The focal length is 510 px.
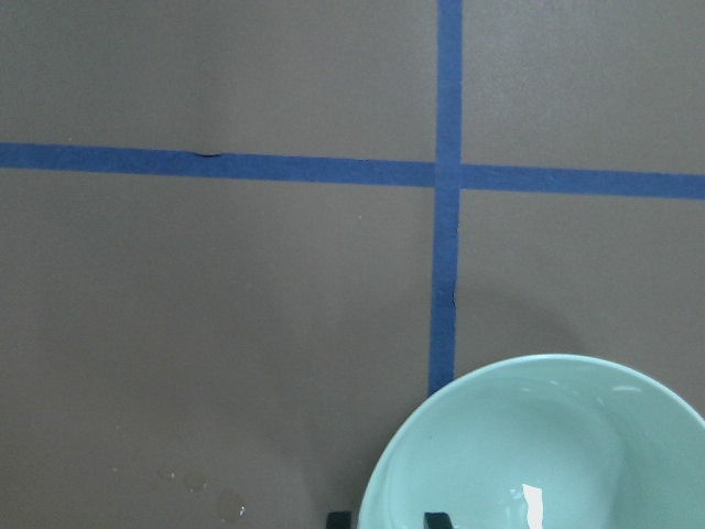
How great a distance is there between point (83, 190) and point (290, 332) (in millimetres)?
97

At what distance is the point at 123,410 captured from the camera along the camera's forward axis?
19.5 cm

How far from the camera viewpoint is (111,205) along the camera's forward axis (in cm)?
19.8

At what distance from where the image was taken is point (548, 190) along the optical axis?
20.1 centimetres

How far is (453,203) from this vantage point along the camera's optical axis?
20.0 cm

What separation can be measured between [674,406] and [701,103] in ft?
0.41

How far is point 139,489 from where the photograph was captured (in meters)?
0.19

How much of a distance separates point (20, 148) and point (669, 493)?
0.878 ft

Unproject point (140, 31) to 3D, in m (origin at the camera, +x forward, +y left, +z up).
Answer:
(0.200, 0.083, 0.092)

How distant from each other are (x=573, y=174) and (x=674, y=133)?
0.146 ft

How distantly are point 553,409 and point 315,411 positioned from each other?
8.9cm

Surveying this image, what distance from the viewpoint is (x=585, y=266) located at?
20.0 centimetres

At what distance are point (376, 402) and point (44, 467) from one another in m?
0.13

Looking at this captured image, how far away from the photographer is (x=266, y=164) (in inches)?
7.84

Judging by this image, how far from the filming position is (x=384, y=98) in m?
0.20

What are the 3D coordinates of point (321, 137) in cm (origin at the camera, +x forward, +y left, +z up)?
(20.0, 1.2, 5.1)

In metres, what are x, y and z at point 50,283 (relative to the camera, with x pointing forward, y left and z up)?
(0.196, 0.116, -0.007)

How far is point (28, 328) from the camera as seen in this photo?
195 mm
